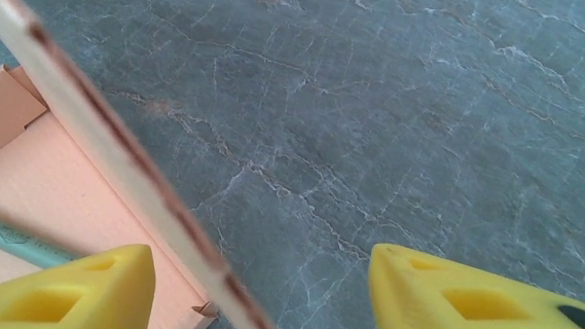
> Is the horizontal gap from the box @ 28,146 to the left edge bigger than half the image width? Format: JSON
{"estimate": "no"}
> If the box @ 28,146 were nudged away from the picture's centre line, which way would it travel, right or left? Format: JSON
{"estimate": "left"}
